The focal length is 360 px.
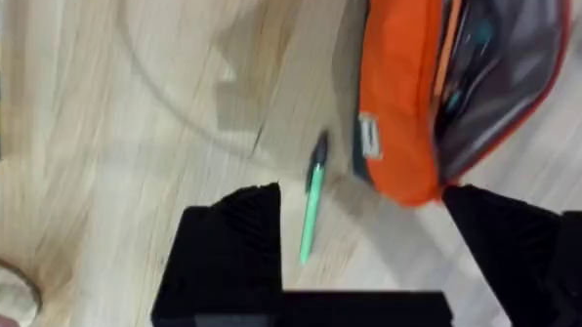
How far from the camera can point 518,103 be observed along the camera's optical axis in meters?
0.24

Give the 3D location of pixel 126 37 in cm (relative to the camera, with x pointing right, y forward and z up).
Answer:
(-13.8, 29.7, 10.6)

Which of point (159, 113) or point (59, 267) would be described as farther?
point (59, 267)

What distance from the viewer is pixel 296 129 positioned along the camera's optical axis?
0.33 metres

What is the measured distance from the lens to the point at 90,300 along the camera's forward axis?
0.39 m

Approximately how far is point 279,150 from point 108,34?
0.579 feet

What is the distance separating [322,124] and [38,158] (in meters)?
0.27

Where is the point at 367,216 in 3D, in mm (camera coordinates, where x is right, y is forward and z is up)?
(79, 368, -54)

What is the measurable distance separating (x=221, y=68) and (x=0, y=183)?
0.804 feet

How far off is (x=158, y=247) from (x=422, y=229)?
0.28 metres

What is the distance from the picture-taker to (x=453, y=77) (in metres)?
0.29

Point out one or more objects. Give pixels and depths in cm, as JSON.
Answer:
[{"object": "green pen", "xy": [311, 212], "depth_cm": 35.6}]

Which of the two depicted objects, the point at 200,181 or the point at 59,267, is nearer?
the point at 200,181

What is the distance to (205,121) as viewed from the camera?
1.064 feet

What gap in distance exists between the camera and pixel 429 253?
38.8 cm

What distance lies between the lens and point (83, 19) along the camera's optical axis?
29.0 cm

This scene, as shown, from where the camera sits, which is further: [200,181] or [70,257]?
[70,257]

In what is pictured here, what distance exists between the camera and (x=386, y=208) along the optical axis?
0.36 metres
